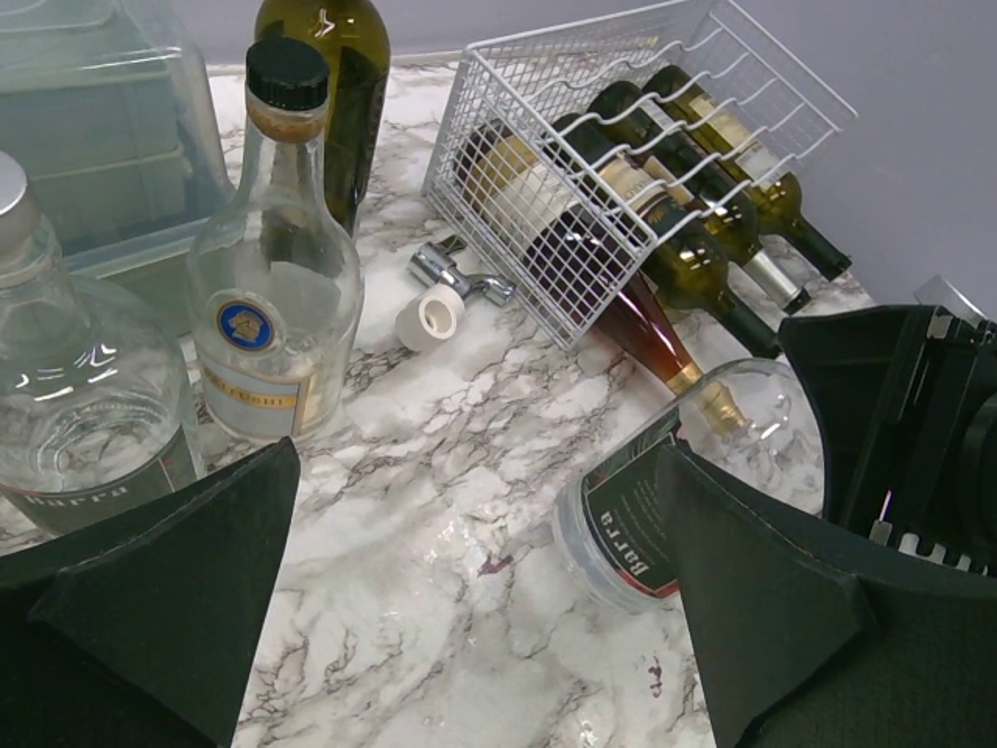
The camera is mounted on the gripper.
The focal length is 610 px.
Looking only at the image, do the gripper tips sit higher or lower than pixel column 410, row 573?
higher
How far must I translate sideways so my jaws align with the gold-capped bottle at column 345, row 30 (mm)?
left: 77 millimetres
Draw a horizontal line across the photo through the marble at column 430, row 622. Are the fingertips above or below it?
above
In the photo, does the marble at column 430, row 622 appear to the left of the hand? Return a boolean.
true
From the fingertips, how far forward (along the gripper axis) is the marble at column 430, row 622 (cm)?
4.8 centimetres
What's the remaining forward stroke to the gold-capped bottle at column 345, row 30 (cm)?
26.7 centimetres
